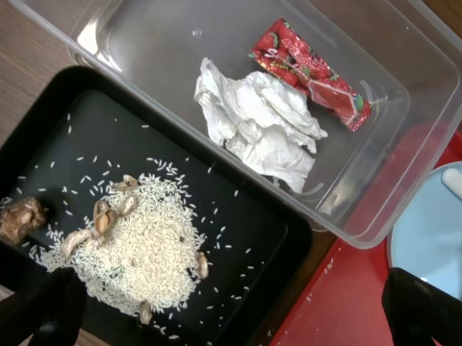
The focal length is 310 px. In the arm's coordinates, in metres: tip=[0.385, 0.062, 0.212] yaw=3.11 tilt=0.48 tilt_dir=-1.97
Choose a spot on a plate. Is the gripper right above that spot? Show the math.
Plate: pixel (438, 240)
Going straight down, the gripper lands at: (193, 204)
Offset right in the image ≈ 0.287 m
Offset up in the image ≈ -0.046 m
Image right, in the arm's axes = (cos(yaw), sin(yaw)) = (cos(3.11), sin(3.11)) = (-1.000, 0.032)
Image up, in the arm's axes = (-sin(yaw), cos(yaw)) = (-0.032, -1.000)
Move = offset right × image right + offset up × image up = 0.287 × (-1.000, 0.032) + (-0.046) × (-0.032, -1.000) = (-0.286, 0.055) m
Target = tip + move = (0.385, 0.062) + (-0.286, 0.055) = (0.099, 0.117) m
Length of the move = √((-0.286)² + 0.055²) = 0.291 m
Lined up (within 0.02 m)? 0.291 ≥ 0.02, so no
